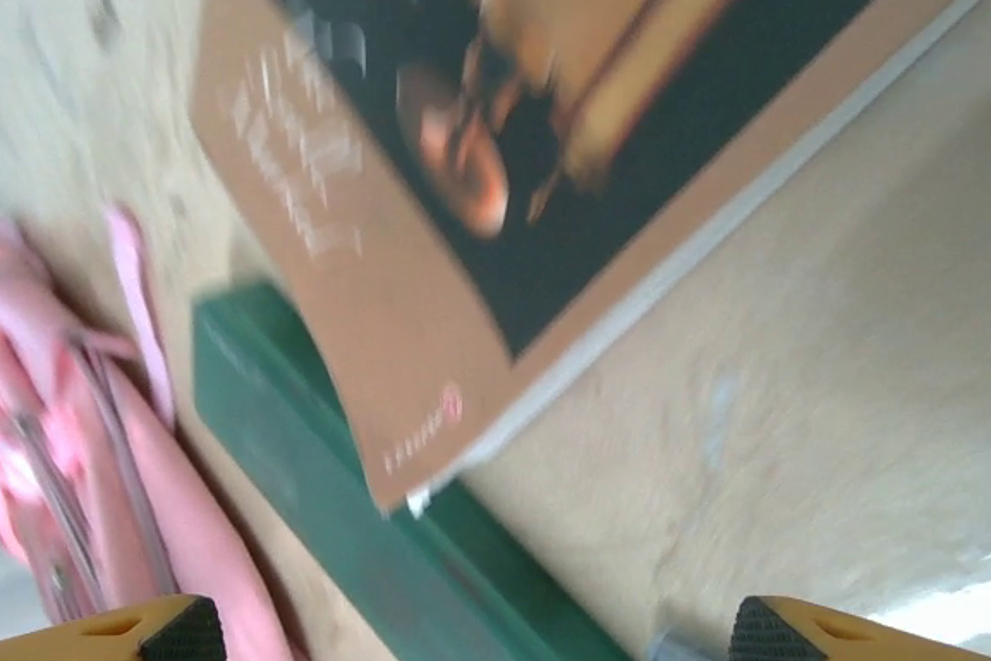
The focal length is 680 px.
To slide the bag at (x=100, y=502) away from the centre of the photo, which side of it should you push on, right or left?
right
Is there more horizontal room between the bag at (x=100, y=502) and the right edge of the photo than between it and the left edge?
yes
